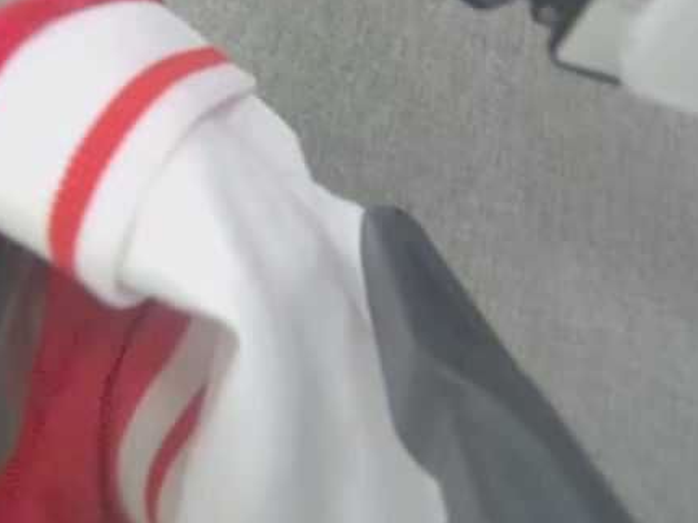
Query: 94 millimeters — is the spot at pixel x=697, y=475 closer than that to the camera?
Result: nope
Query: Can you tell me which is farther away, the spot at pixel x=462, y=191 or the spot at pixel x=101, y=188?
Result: That's the spot at pixel x=462, y=191.
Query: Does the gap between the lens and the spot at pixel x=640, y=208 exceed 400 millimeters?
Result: nope
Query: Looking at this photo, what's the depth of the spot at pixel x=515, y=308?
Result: Around 172 millimeters.
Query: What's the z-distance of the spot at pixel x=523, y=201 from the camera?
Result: The spot at pixel x=523, y=201 sits about 182 millimeters away.
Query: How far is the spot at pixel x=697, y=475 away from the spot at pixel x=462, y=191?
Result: 73 millimeters or so.
